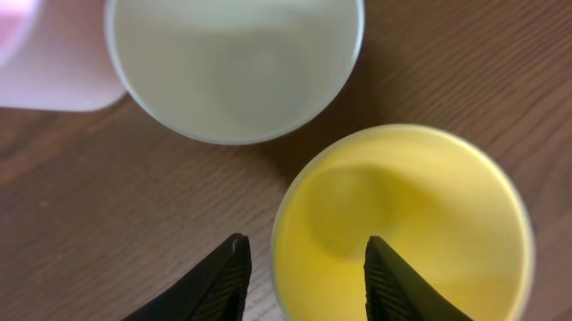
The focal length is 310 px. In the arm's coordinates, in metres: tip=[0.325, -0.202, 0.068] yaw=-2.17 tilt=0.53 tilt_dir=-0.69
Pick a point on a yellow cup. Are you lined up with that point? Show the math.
Yellow cup: pixel (403, 185)
Spot straight below the gripper: (301, 252)
Gap right in the picture ≈ 0.056 m
Gap up in the picture ≈ 0.023 m
Picture right, in the arm's axes = (cos(yaw), sin(yaw)) = (cos(-2.17), sin(-2.17)) = (-0.564, -0.826)
Picture up, in the arm's axes = (-sin(yaw), cos(yaw)) = (0.826, -0.564)
Move = gap right × picture right + gap up × picture up = 0.056 × (-0.564, -0.826) + 0.023 × (0.826, -0.564) = (-0.013, -0.059) m
New position = tip + move = (0.325, -0.202) + (-0.013, -0.059) = (0.312, -0.261) m
Distance to move = √((-0.013)² + (-0.059)²) = 0.060 m
Lined up (within 0.02 m)? 0.060 ≥ 0.02, so no
